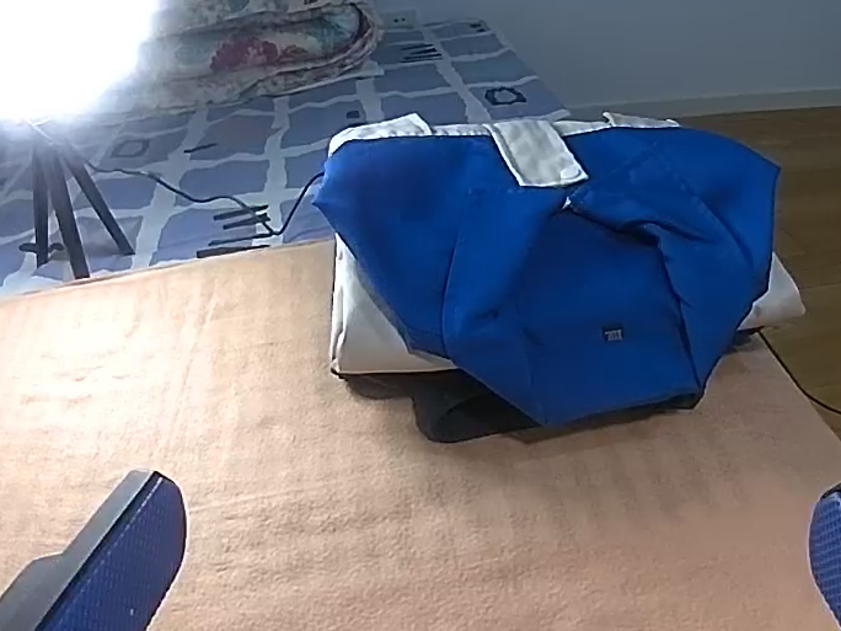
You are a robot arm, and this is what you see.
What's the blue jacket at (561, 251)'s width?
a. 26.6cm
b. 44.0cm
a.
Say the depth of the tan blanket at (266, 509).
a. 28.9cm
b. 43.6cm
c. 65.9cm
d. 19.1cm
b.
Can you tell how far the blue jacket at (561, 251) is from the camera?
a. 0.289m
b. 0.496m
b.
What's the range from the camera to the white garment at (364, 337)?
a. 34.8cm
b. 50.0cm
b.
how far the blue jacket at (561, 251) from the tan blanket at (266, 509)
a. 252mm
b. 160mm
a.
